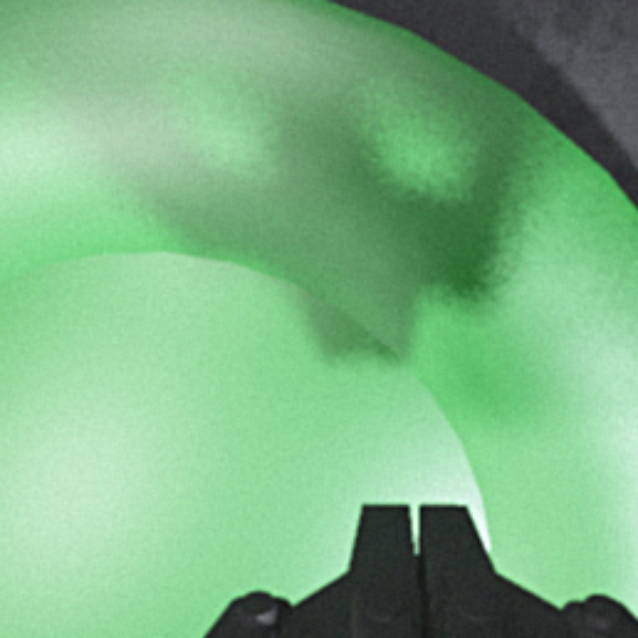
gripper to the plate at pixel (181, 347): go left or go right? left
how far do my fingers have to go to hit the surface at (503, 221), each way right: 1.6 cm, up: 4.6 cm, forward: 2.4 cm
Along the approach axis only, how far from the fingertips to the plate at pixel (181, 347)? 3.2 cm
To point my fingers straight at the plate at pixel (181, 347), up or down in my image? up
